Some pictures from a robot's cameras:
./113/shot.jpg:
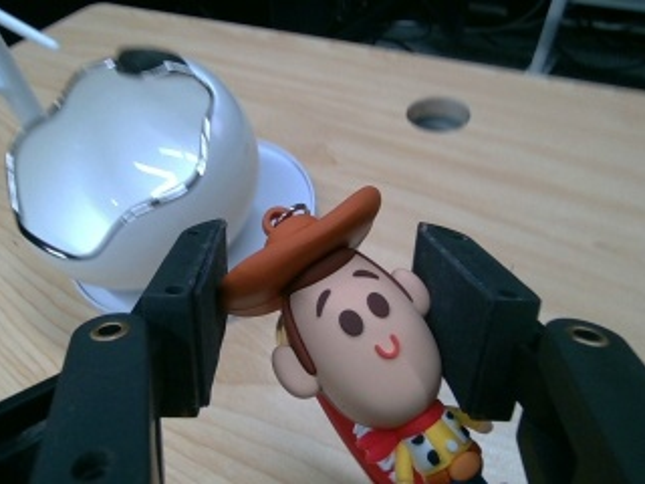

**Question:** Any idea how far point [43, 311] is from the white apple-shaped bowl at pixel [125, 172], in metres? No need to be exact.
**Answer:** approximately 0.10 meters

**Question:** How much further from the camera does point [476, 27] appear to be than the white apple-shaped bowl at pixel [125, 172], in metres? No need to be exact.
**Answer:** approximately 1.45 meters

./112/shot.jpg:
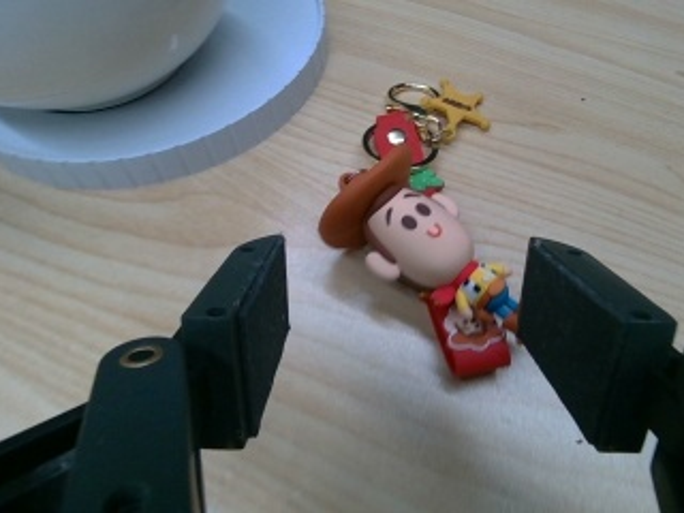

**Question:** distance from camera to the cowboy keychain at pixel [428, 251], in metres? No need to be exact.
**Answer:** approximately 0.13 meters

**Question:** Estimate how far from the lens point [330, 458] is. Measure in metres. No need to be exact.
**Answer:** approximately 0.13 meters

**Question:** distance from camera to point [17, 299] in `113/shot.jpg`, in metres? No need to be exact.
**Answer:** approximately 0.27 meters

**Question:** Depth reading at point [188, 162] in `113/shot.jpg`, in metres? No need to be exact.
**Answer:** approximately 0.27 meters

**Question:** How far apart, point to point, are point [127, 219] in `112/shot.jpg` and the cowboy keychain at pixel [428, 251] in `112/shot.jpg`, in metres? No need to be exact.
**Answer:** approximately 0.11 meters

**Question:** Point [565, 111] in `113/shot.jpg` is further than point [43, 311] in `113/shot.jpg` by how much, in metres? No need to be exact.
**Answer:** approximately 0.09 meters

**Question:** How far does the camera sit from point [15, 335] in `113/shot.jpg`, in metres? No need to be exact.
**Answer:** approximately 0.25 meters

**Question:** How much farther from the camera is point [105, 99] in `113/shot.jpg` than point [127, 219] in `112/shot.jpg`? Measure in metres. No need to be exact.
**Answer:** 0.08 meters

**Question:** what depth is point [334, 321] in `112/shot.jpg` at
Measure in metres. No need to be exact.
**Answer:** approximately 0.15 meters

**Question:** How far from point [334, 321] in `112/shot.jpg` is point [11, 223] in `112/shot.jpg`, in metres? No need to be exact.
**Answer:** approximately 0.13 meters

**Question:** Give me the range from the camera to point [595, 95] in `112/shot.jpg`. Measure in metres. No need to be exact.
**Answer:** approximately 0.20 meters

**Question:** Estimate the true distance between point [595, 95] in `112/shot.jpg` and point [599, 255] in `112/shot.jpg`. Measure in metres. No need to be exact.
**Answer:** approximately 0.08 meters

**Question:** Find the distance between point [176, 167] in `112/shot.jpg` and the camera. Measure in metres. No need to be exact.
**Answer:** approximately 0.18 meters

